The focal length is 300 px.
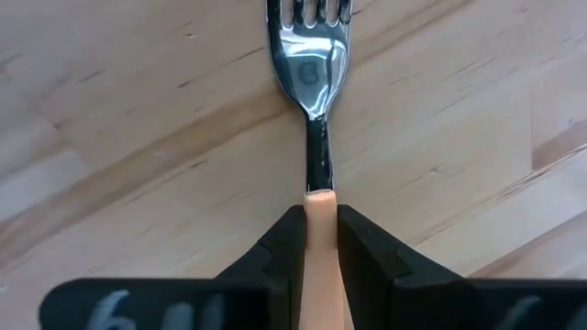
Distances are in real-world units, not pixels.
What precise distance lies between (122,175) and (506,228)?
0.14 metres

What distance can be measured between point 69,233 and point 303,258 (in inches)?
2.76

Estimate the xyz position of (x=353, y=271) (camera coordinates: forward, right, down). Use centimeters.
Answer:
(8.2, 1.6, 2.9)

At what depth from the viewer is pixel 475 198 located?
0.344 ft

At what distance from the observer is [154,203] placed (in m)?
0.09

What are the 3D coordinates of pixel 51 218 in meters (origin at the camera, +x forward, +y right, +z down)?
(0.085, -0.070, 0.015)

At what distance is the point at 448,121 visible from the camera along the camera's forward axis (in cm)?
9.1

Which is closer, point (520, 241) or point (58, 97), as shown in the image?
point (58, 97)

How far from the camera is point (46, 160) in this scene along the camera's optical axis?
0.258ft

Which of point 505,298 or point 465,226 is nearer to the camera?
point 505,298

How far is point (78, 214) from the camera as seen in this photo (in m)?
0.09

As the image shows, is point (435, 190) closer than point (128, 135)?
No

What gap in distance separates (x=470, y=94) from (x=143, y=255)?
0.11m

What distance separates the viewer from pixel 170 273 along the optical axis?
0.10 m

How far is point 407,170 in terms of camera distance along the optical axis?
9.6 centimetres

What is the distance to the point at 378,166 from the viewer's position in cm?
9.5
